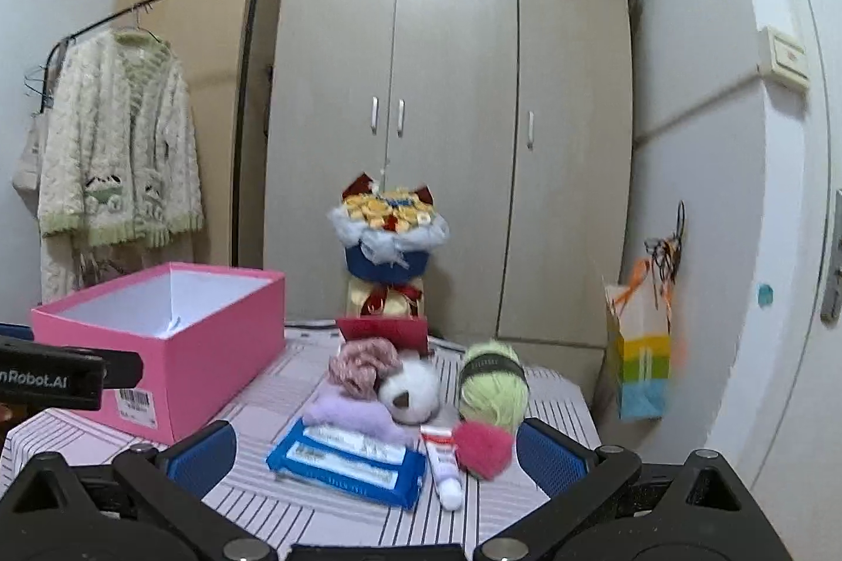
Find the distance between the pink box and the camera. (in mm) Tell me briefly.
=> The pink box sits 398 mm from the camera.
Give me the longest visible dimension of the soft blue-and-white pack. (in mm) Answer in a sentence.
=> Measured along its longest side, the soft blue-and-white pack is about 124 mm.
I'd like to know which is nearer the camera: the green yarn ball or the soft blue-and-white pack. Answer in a sentence.
=> Comparing the green yarn ball with the soft blue-and-white pack, the nearer to the camera is the soft blue-and-white pack.
